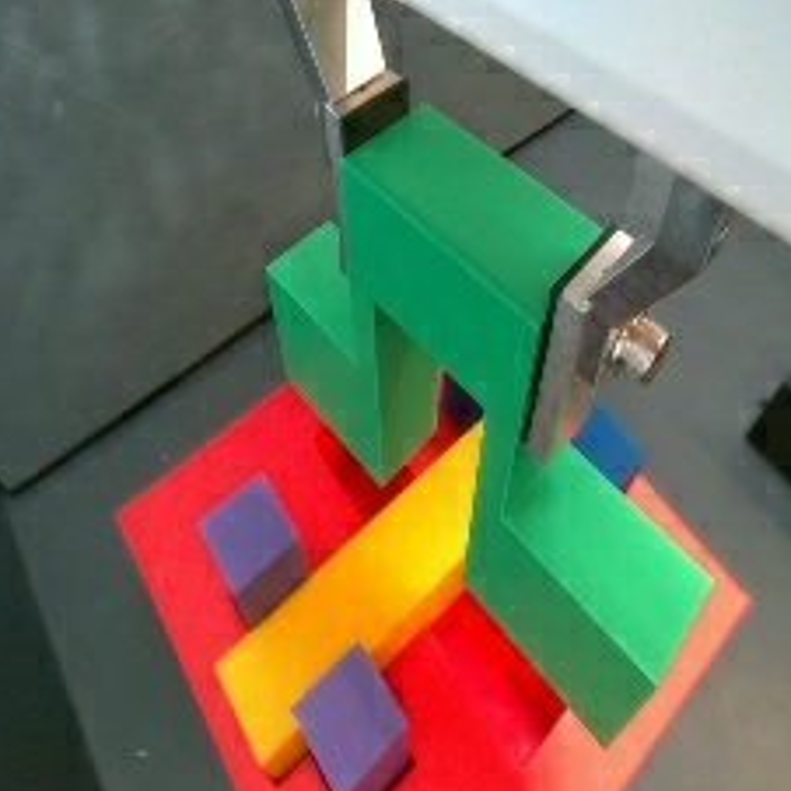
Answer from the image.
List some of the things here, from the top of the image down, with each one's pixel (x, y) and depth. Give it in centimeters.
1. blue block: [460, 407], 29.6 cm
2. blue block: [600, 439], 24.4 cm
3. purple block: [257, 547], 21.6 cm
4. yellow block: [383, 586], 23.9 cm

